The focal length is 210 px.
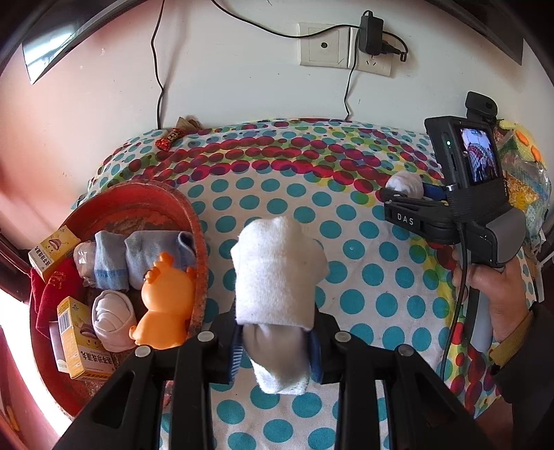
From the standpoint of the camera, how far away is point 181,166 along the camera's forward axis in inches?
11.84

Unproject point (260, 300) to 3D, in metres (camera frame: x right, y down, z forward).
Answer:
(-0.005, 0.025, 0.083)

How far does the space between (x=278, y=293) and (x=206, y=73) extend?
15.07 inches

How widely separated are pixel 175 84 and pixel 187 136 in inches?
4.30

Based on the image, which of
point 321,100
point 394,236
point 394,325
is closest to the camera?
point 394,325

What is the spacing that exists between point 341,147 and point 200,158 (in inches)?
8.79

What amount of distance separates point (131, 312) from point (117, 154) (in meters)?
0.34

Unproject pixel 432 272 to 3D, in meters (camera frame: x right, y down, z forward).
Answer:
(0.174, 0.037, 0.183)

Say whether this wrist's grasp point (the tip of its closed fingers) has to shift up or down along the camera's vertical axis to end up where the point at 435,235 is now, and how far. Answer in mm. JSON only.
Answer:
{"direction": "up", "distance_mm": 37}

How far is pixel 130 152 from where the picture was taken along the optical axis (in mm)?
309

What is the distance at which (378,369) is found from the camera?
6.1cm

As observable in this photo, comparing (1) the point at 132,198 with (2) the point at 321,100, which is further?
(2) the point at 321,100

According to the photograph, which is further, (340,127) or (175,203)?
(340,127)

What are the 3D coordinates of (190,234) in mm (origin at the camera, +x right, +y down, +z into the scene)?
(-79, -4, 192)

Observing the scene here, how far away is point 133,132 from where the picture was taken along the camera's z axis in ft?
1.16

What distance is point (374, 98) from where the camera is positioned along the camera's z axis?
11.94 inches

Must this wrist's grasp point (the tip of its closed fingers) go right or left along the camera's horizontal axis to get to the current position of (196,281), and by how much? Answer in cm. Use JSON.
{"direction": "left", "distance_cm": 6.0}

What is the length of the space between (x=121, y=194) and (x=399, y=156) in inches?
17.35

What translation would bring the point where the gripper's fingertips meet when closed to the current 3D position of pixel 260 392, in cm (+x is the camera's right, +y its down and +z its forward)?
(-1.0, 9.0, 1.0)

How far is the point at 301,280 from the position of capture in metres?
0.09

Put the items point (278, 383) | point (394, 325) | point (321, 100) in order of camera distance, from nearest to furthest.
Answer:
1. point (278, 383)
2. point (394, 325)
3. point (321, 100)

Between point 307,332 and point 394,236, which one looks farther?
point 394,236

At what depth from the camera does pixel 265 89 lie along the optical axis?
0.31 m

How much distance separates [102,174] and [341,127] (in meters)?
0.46

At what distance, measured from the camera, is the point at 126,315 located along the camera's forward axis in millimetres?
150

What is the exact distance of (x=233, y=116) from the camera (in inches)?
13.98

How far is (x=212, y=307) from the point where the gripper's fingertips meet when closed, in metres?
0.08
